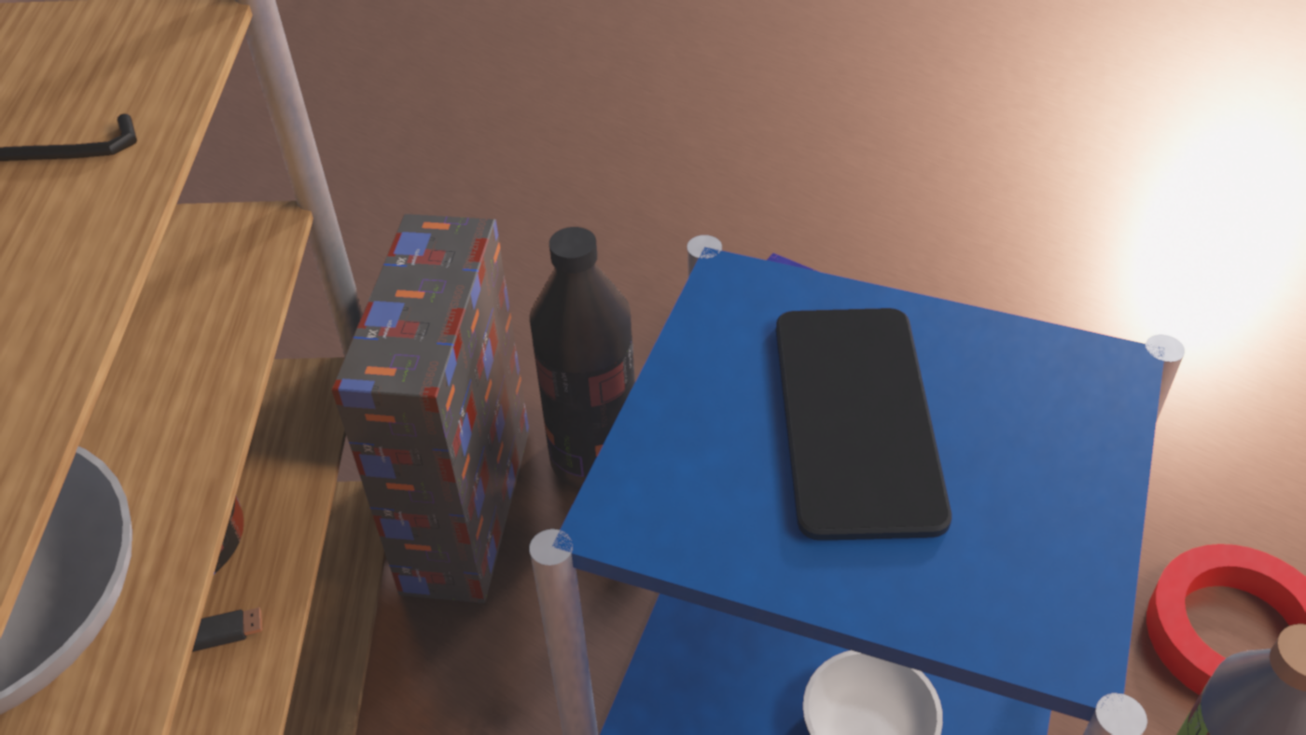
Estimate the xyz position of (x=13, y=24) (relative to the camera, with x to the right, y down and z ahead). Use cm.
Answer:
(-31.6, -16.9, 60.6)

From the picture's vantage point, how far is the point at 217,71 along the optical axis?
57.2 cm

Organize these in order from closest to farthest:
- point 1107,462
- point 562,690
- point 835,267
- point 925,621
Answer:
point 925,621, point 1107,462, point 562,690, point 835,267

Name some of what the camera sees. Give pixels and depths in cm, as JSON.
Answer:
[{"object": "bottle", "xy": [580, 353], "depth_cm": 79.7}, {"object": "phone", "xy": [859, 427], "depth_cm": 60.8}]

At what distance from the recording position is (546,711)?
781 mm

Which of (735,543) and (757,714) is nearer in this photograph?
(735,543)

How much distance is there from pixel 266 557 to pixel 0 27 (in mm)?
309

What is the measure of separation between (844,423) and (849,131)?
64.5cm

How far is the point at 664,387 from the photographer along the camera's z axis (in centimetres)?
64.2

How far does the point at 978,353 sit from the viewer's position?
652 millimetres

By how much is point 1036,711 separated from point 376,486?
43.0cm

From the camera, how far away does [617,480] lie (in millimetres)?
601

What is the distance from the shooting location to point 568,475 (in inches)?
35.30

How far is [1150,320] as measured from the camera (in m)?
1.004

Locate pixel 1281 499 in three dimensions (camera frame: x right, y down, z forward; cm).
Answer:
(44.9, 9.4, 87.7)

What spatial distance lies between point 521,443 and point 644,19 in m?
0.620

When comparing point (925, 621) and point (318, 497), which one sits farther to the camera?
point (318, 497)

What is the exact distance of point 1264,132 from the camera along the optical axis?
3.844ft
